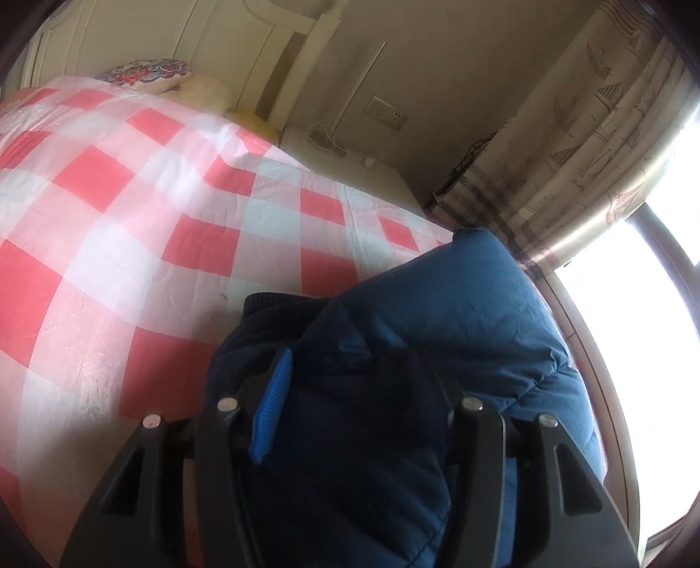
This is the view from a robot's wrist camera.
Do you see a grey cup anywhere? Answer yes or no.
no
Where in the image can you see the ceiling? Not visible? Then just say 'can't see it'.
can't see it
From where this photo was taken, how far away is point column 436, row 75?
As far as I can tell, point column 436, row 75 is 77 centimetres from the camera.
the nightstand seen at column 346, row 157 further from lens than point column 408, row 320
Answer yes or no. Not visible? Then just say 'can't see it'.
yes
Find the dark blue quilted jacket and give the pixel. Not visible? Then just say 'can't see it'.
column 460, row 315
